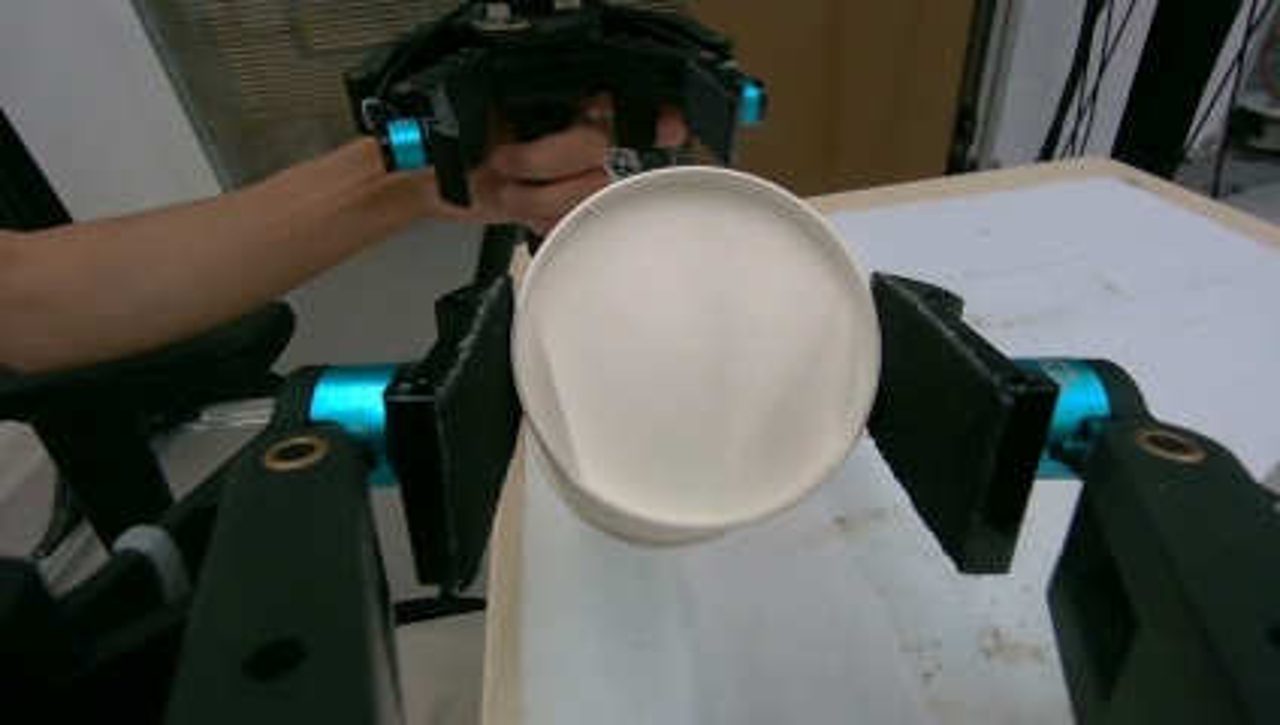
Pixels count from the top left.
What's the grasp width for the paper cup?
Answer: 5.5cm wide.
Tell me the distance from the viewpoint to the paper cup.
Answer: Depth: 10.3cm.
